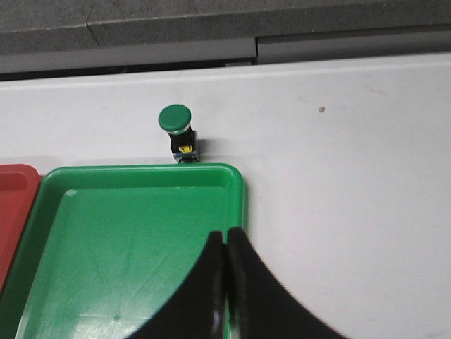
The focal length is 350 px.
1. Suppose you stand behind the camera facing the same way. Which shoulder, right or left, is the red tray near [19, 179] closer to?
left
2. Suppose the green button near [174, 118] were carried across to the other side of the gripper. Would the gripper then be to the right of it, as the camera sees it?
no
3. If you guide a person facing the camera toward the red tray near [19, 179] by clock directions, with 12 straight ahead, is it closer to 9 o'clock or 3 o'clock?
3 o'clock
